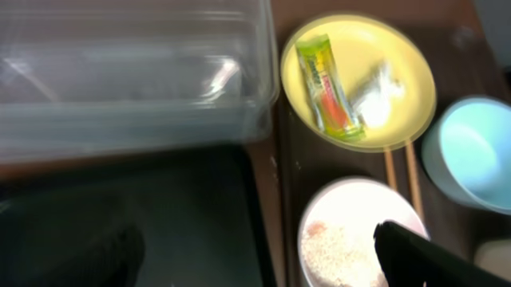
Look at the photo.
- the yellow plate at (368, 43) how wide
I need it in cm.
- 18.9 cm
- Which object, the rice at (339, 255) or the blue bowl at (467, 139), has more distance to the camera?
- the blue bowl
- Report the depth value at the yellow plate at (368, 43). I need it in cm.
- 34.4 cm
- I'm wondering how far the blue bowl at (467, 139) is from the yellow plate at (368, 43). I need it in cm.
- 17.1 cm
